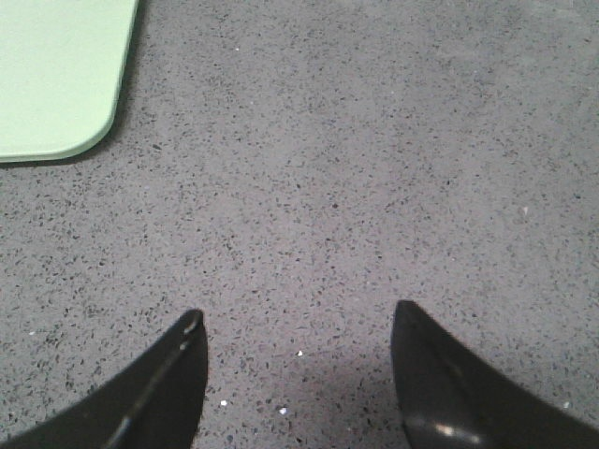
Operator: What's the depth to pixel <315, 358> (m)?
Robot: About 0.23 m.
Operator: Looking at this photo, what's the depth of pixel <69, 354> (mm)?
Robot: About 231 mm.
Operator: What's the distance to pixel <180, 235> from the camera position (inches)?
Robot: About 11 in.
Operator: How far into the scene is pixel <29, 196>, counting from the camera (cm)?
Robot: About 28 cm.
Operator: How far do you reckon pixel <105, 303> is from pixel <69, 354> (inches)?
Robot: About 1 in.
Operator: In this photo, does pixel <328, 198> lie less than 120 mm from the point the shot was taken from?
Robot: Nope.
